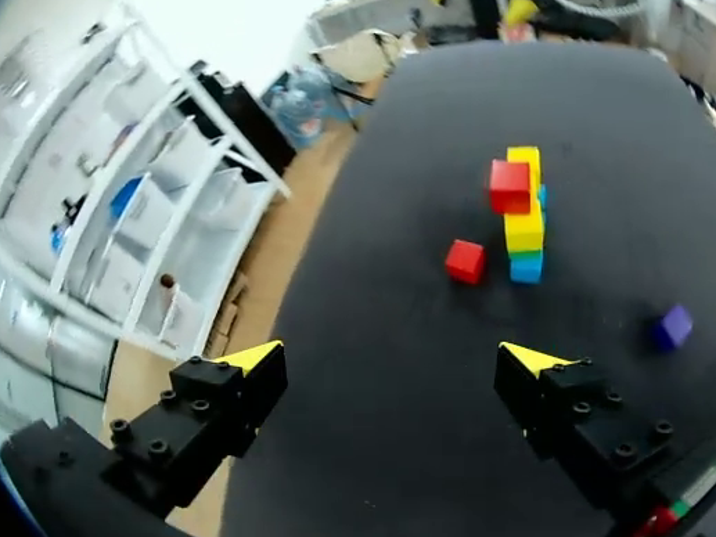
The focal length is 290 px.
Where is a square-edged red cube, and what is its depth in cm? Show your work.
Location: (466, 260)
Edge pixels: (459, 280), (472, 242)
Size in the image = sqrt((472 - 459)**2 + (280 - 242)**2) = 40 px
Real size ~ 3.9 cm
Distance from the camera = focal length * real size / size in the image = 290 * 3.9 / 40 = 28.3 cm
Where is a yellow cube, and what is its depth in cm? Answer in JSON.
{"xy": [524, 230], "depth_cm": 20.3}
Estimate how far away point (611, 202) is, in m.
0.27
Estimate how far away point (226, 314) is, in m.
1.30
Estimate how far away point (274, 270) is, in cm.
140.9
